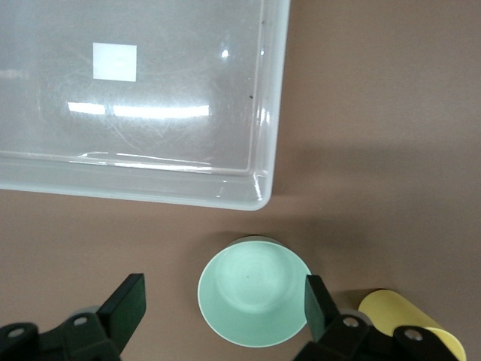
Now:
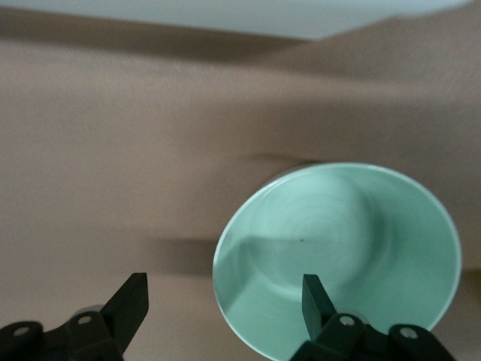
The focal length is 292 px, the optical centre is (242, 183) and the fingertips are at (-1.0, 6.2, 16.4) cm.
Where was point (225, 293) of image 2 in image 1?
[205, 306]
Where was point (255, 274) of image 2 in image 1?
[222, 295]
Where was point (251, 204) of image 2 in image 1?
[218, 257]
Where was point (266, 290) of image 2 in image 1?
[228, 305]
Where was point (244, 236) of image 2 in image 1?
[215, 274]
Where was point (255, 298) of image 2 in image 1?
[223, 310]
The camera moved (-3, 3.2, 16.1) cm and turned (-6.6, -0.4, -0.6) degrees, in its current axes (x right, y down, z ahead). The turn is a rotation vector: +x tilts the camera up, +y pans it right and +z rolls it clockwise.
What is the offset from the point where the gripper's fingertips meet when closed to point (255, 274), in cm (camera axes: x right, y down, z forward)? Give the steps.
Same point in image 1: (222, 295)
Lens distortion: small
With the camera's turn undone = (222, 295) rotated by (6.6, 0.4, 0.6) degrees = (224, 258)
Parallax in x = 224 - 255 = -31 px
Pixels from centre = 224 - 242 = -18 px
Depth = (focal length * move right - pixels from centre * move ahead) / parallax = (292 * (-3) - (-18) * 16.1) / (-31) = (-876 - (-289.8)) / (-31) = -586.2 / (-31) = 18.9 cm
Right of the camera = (x - centre x) * depth / focal length = (255 - 242) * 18.9 / 292 = 0.8 cm
Down from the camera = (y - centre y) * depth / focal length = (274 - 183) * 18.9 / 292 = 5.9 cm
From the fingertips = (right, down, depth) - fingertips = (0.8, 5.9, 18.9) - (-1.0, 6.2, 16.4) = (1.8, -0.3, 2.5) cm
Between the fingers? no
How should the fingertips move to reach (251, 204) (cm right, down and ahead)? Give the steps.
Same point in image 1: (218, 257)
Lens distortion: small
With the camera's turn undone = (218, 257) rotated by (6.6, 0.4, 0.6) degrees = (220, 222)
Parallax in x = 220 - 251 = -31 px
Pixels from centre = 220 - 242 = -22 px
Depth = (focal length * move right - pixels from centre * move ahead) / parallax = (292 * (-3) - (-22) * 16.1) / (-31) = (-876 - (-354.2)) / (-31) = -521.8 / (-31) = 16.8 cm
Right of the camera = (x - centre x) * depth / focal length = (251 - 242) * 16.8 / 292 = 0.5 cm
Down from the camera = (y - centre y) * depth / focal length = (204 - 183) * 16.8 / 292 = 1.2 cm
From the fingertips = (right, down, depth) - fingertips = (0.5, 1.2, 16.8) - (-1.0, 6.2, 16.4) = (1.5, -5.0, 0.4) cm
Between the fingers? no
